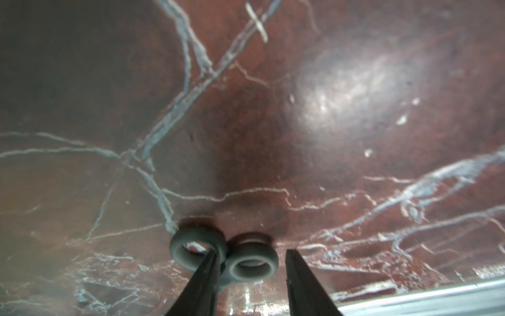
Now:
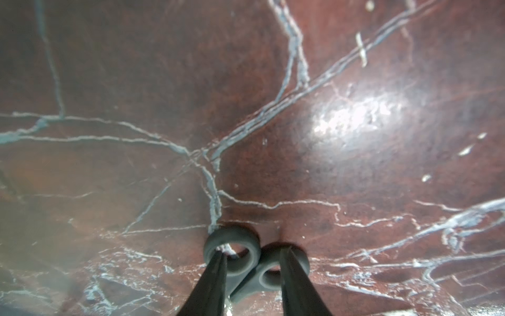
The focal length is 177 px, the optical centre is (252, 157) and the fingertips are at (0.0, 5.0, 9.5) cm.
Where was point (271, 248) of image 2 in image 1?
[235, 240]
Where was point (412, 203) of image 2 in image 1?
[361, 180]
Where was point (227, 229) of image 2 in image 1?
[187, 228]
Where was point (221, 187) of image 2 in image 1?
[163, 185]
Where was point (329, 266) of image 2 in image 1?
[296, 249]
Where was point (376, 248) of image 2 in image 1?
[338, 227]
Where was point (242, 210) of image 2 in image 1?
[192, 205]
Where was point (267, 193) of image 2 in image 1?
[210, 186]
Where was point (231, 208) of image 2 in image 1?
[181, 204]
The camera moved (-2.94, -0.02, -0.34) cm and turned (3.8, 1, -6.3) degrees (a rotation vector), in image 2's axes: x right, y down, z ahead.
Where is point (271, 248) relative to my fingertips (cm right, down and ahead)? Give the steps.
In image 1: (235, 240)
Lens distortion: small
Corrected for the turn = (235, 240) rotated by (-3.8, -1, 6.3) degrees = (221, 252)
Disparity in x = 221 − 271 = -50 px
Pixels from centre = 221 − 252 = -31 px
Depth = (focal length × move right − pixels from centre × move ahead) / disparity = (177 × (-2.94) − (-31) × (-0.34)) / (-50) = (-520.38 − 10.54) / (-50) = -530.92 / (-50) = 10.6 cm
Right of the camera ≈ 1.2 cm
Down from the camera ≈ 5.2 cm
From the fingertips = (right, down, depth) − fingertips = (1.2, 5.2, 10.6) − (0.0, 5.0, 9.5) = (1.2, 0.2, 1.1) cm
Would closing now pinch that exact spot? maybe
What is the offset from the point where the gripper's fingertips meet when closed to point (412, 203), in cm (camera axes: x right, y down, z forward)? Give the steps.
In image 1: (361, 180)
Lens distortion: small
Corrected for the turn = (361, 180) rotated by (-3.8, -1, 6.3) degrees = (354, 203)
Disparity in x = 354 − 412 = -58 px
Pixels from centre = 354 − 252 = 102 px
Depth = (focal length × move right − pixels from centre × move ahead) / disparity = (177 × (-2.94) − 102 × (-0.34)) / (-58) = (-520.38 − (-34.68)) / (-58) = -485.7 / (-58) = 8.4 cm
Right of the camera = (x − centre x) × depth / focal length = (412 − 252) × 8.4 / 177 = 7.6 cm
Down from the camera = (y − centre y) × depth / focal length = (203 − 157) × 8.4 / 177 = 2.2 cm
From the fingertips = (right, down, depth) − fingertips = (7.6, 2.2, 8.4) − (0.0, 5.0, 9.5) = (7.6, -2.8, -1.1) cm
Would closing now pinch that exact spot? no
